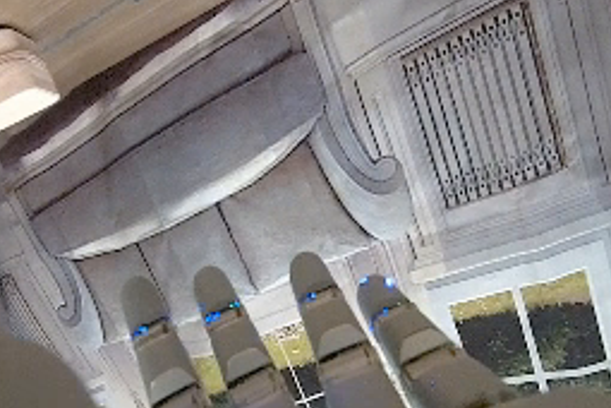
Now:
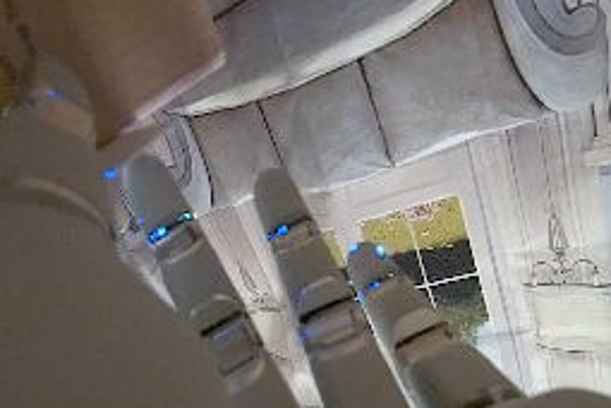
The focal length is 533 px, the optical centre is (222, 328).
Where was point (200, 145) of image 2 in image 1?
[88, 284]
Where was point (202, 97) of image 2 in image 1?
[87, 241]
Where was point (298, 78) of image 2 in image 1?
[168, 221]
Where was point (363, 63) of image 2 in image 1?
[220, 207]
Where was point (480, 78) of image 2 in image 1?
[317, 215]
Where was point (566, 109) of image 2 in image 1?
[388, 237]
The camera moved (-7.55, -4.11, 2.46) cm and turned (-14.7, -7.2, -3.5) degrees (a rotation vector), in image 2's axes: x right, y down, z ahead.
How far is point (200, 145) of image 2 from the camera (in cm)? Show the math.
Match in image 1: (88, 284)
Lens distortion: small, but non-square pixels can throw off triangulation
Depth by eye ≈ 95.9 cm
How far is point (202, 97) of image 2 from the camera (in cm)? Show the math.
Match in image 1: (87, 241)
Lens distortion: small, but non-square pixels can throw off triangulation
Depth by eye ≈ 90.2 cm
